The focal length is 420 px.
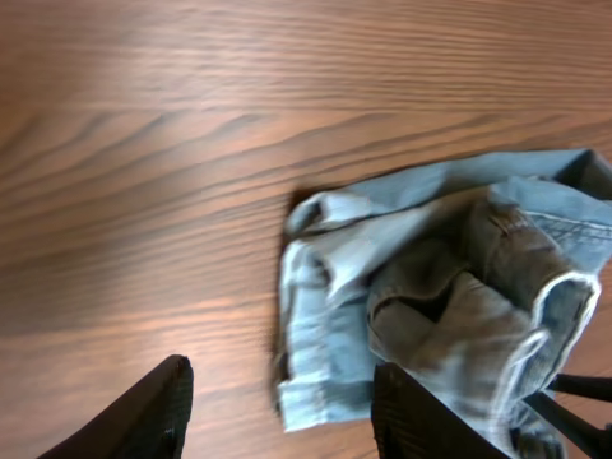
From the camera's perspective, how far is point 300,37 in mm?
242

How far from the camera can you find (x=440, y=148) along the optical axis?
0.31 m

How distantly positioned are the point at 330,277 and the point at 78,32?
19.8 centimetres

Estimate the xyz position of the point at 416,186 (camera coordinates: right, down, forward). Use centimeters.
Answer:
(7.9, -3.1, 30.3)

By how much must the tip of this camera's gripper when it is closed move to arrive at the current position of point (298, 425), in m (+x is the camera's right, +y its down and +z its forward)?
(0.000, 0.117, 0.223)

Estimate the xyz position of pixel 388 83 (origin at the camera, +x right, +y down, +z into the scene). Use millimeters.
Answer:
(53, -96, 274)

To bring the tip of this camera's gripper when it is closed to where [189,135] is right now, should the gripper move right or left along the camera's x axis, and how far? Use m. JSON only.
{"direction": "left", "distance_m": 0.061}

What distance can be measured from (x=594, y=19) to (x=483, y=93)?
11.4cm

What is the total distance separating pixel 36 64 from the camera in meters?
0.19

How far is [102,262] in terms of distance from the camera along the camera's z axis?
234 millimetres

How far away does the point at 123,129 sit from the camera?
0.22 meters

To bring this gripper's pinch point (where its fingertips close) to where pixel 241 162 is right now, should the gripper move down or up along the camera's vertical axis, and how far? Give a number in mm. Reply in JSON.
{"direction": "up", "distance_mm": 75}

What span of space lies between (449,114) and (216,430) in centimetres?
28.6

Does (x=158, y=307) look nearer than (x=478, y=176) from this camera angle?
Yes

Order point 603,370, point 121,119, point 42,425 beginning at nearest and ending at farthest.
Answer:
point 121,119 < point 42,425 < point 603,370

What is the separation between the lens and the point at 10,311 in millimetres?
222

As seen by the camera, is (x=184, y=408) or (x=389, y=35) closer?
(x=184, y=408)

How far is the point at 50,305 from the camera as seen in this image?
0.23 metres

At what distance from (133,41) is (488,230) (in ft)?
0.77

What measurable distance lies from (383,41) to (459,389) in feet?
0.71

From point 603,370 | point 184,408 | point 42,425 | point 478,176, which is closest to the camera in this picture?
point 184,408

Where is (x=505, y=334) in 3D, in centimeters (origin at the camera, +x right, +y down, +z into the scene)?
(10.9, 5.8, 23.1)

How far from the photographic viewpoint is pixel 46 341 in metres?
0.23

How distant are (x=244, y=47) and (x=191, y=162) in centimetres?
7.1

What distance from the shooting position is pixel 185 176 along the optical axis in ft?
0.78

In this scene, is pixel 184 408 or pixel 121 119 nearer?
pixel 184 408

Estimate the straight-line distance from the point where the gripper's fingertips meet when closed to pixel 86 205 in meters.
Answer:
0.18
